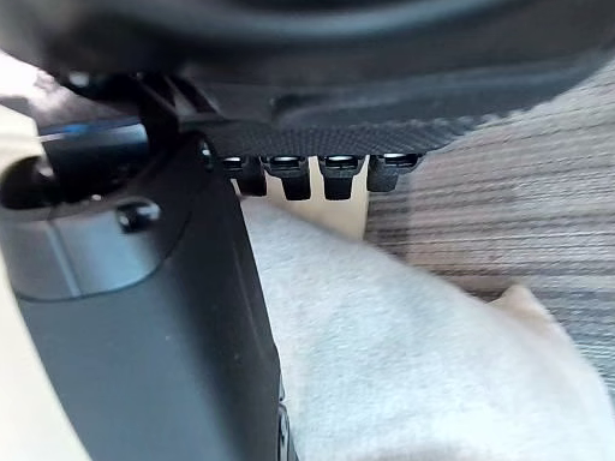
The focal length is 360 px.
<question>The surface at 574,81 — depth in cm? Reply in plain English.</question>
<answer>By my estimate, the surface at 574,81 is 5.7 centimetres from the camera.</answer>
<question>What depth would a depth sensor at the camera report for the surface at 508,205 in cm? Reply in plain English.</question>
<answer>From the lens, the surface at 508,205 is about 41.2 centimetres away.</answer>
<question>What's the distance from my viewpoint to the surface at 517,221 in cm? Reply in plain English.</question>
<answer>The distance from the camera to the surface at 517,221 is 40.3 centimetres.</answer>
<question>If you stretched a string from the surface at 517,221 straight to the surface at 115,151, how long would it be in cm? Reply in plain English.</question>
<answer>Between the surface at 517,221 and the surface at 115,151, the distance is 43.5 centimetres.</answer>
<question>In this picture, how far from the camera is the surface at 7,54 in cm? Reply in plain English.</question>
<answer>In camera coordinates, the surface at 7,54 has a depth of 5.1 centimetres.</answer>
